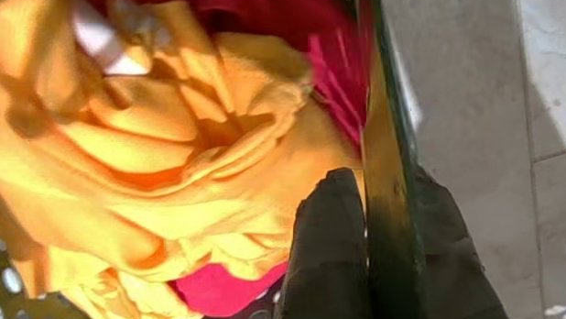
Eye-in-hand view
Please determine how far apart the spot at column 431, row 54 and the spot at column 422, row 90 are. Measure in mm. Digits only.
29
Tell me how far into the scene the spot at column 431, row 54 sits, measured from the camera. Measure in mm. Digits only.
452
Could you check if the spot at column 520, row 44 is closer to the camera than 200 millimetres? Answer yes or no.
no
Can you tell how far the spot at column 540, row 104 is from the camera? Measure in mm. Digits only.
473
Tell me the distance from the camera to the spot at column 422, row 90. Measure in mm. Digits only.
464
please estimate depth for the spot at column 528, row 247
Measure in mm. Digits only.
534
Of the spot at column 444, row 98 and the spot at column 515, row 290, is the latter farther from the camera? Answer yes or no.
yes
